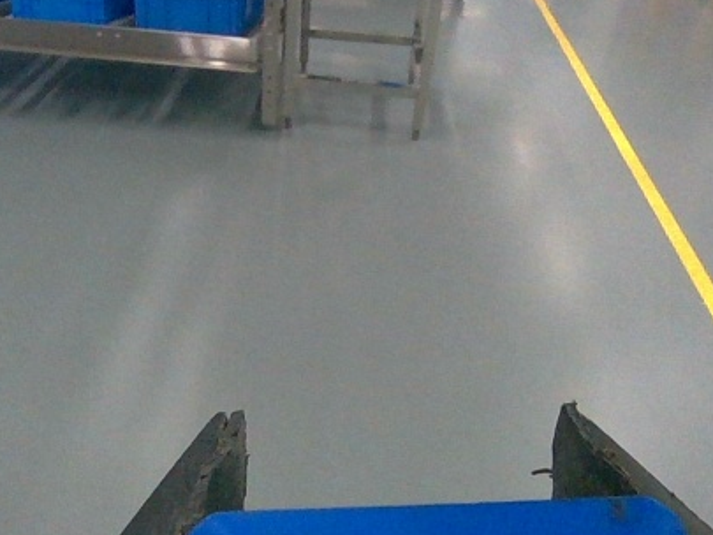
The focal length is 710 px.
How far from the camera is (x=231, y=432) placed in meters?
0.087

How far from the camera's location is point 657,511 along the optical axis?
6.9 centimetres

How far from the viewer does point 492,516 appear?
67 millimetres

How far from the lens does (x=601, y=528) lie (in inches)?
2.85

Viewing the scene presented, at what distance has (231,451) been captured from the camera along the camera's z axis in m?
0.078

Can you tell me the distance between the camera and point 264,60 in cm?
238.3

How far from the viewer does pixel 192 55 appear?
2.263 meters

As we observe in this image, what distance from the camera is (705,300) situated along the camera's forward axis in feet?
6.308
